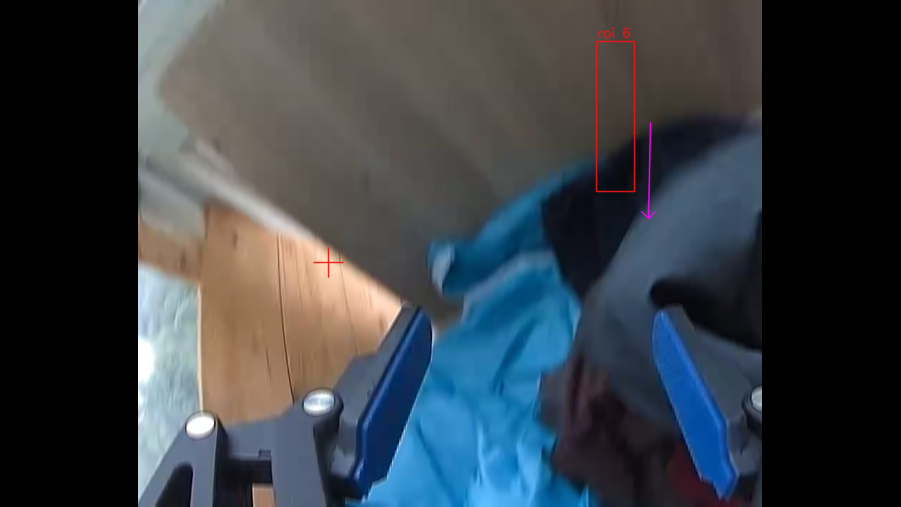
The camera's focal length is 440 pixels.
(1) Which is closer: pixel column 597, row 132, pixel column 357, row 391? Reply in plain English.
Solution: Of pixel column 597, row 132 and pixel column 357, row 391, the lower depth value goes to pixel column 357, row 391.
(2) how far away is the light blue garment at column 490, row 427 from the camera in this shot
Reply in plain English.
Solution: The light blue garment at column 490, row 427 sits 36.0 centimeters from the camera.
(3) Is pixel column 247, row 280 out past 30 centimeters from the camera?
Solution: Yep.
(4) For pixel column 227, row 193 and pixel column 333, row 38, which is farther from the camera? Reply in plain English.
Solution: Given pixel column 227, row 193 and pixel column 333, row 38, the farther one from the lens is pixel column 227, row 193.
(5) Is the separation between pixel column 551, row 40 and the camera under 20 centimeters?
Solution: Nope.
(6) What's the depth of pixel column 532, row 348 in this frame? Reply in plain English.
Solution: The camera is separated from pixel column 532, row 348 by 40.7 centimeters.
